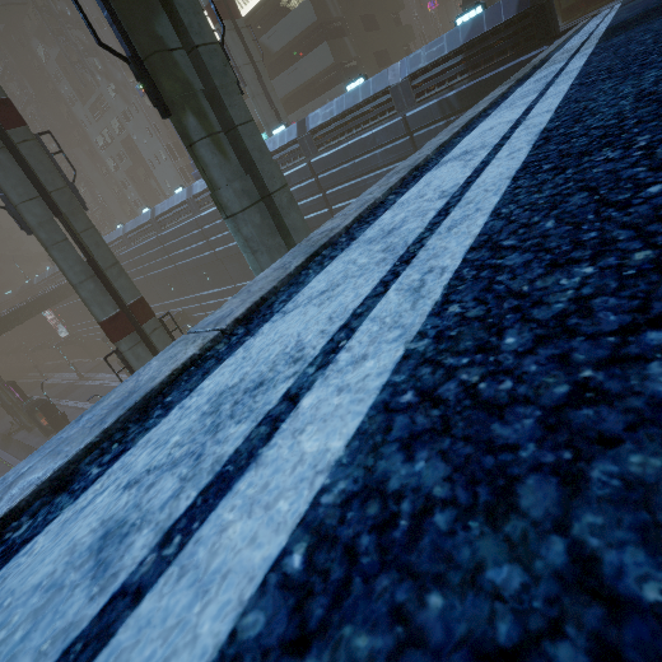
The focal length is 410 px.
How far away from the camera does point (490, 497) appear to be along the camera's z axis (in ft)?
1.68

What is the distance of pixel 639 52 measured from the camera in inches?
111

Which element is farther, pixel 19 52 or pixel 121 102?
pixel 19 52

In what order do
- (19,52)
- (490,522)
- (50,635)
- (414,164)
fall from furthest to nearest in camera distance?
(19,52) → (414,164) → (50,635) → (490,522)

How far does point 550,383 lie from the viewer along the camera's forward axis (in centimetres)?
62

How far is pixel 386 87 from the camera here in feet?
59.9

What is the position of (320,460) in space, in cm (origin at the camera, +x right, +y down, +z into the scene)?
(-2, 21, 70)

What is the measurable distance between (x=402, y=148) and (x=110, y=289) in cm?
1482

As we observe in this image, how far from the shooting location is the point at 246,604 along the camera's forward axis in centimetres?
53

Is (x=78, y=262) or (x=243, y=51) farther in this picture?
(x=243, y=51)

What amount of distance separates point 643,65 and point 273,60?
37.8m

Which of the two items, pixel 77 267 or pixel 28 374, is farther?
pixel 28 374

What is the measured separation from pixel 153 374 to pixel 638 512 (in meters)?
1.33

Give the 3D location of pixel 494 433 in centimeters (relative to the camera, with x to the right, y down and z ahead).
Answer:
(23, 14, 59)

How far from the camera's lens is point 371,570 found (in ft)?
1.64

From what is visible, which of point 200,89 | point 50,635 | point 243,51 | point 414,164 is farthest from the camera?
point 243,51

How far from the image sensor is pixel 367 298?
1.20 meters

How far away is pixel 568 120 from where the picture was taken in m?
2.01

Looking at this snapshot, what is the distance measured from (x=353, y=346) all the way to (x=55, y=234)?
18757 millimetres

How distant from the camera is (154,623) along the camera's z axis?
566 millimetres

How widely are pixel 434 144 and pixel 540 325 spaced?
299 cm

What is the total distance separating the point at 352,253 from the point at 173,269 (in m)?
36.7

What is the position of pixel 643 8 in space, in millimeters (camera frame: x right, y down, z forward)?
(4938, -5133, 6332)
